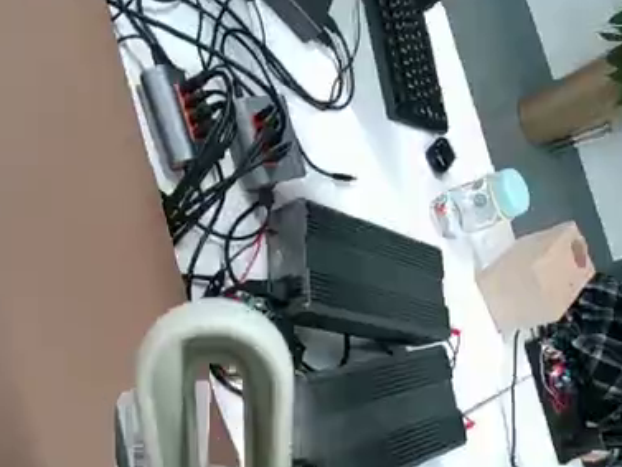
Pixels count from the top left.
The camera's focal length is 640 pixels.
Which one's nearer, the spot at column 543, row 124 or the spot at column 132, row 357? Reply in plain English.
Out of the spot at column 543, row 124 and the spot at column 132, row 357, closest to the camera is the spot at column 132, row 357.

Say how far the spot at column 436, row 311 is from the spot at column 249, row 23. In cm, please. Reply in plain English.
The segment joining the spot at column 436, row 311 and the spot at column 249, row 23 has a length of 39.6 centimetres.

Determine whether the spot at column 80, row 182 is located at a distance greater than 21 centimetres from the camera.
yes

